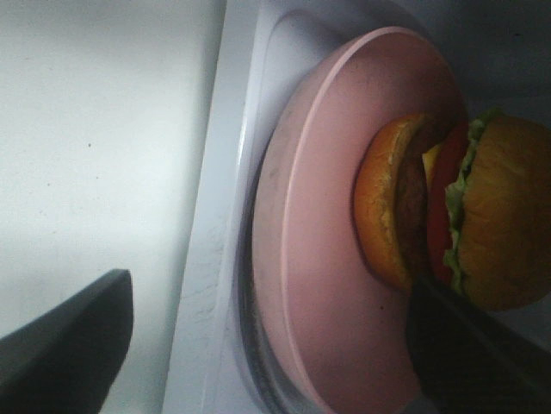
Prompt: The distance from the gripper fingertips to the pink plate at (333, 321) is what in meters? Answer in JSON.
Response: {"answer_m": 0.121}

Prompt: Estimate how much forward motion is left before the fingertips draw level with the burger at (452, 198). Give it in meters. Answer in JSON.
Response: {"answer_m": 0.080}

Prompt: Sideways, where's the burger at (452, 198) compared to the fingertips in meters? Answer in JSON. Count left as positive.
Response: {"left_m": -0.082}

